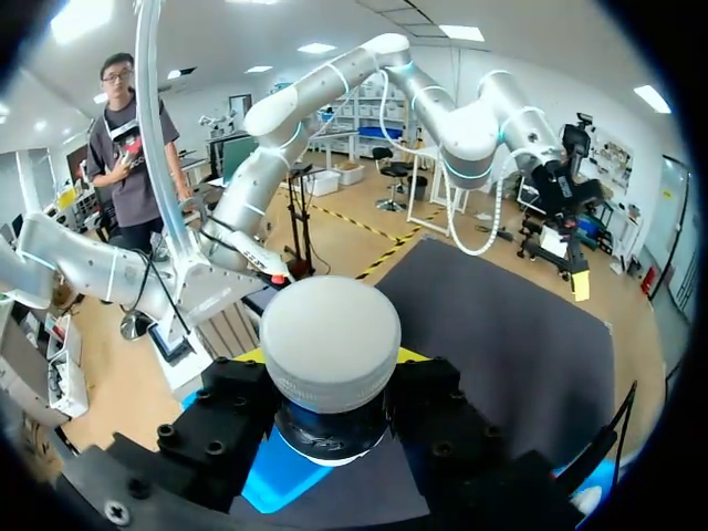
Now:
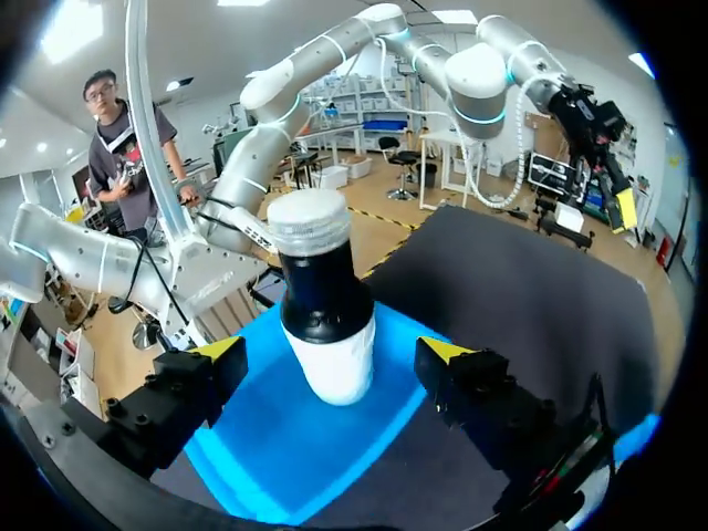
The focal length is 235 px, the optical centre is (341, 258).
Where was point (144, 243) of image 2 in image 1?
[150, 257]
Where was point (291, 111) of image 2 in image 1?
[292, 139]
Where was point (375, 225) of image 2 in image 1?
[362, 234]
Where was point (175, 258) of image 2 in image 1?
[179, 274]
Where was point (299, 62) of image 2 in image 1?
[303, 90]
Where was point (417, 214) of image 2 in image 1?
[404, 226]
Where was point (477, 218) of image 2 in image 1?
[456, 254]
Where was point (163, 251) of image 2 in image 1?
[167, 266]
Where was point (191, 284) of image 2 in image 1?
[194, 299]
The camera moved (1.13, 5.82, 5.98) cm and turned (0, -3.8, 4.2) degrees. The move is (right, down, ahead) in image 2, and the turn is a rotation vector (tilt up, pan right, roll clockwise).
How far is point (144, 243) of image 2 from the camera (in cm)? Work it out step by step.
In image 1: (150, 257)
Lens distortion: too large to triangulate
Estimated depth: about 33.7 cm
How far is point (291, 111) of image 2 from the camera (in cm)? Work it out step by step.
In image 1: (292, 139)
Lens distortion: too large to triangulate
Estimated depth: about 45.5 cm
